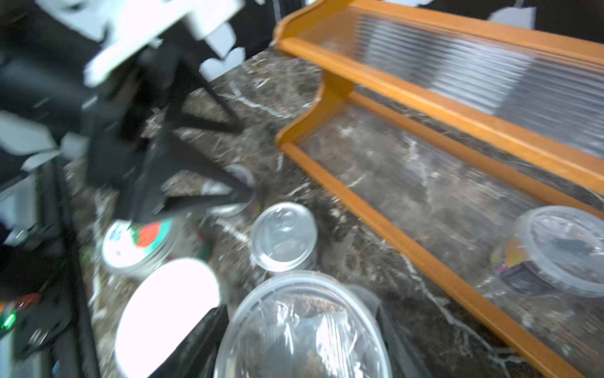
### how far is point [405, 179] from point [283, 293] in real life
292 millimeters

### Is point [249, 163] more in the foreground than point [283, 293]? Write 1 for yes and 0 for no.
0

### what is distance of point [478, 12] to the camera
371 millimeters

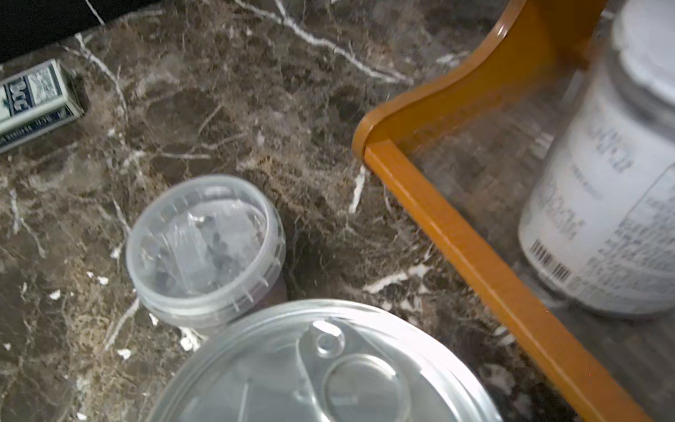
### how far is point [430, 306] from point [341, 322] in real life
126 millimeters

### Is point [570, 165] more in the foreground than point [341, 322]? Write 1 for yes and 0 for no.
0

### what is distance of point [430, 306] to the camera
205 millimeters

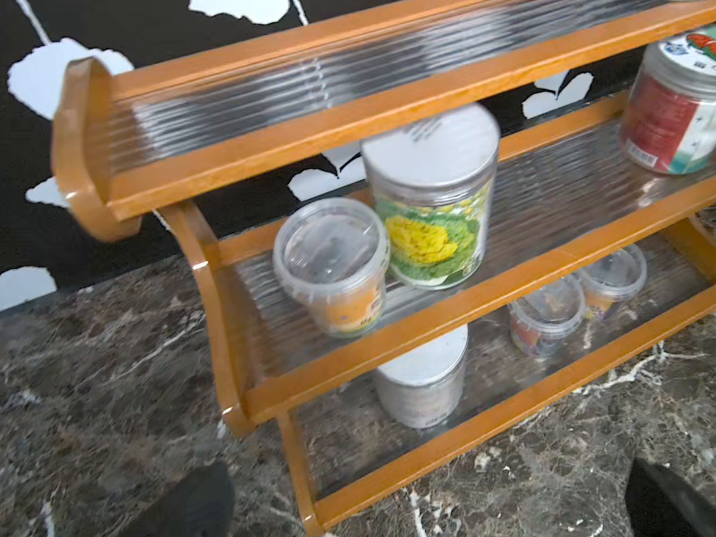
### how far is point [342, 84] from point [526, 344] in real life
284 millimeters

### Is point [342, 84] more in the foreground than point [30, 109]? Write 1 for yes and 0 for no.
1

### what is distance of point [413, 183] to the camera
221 millimeters

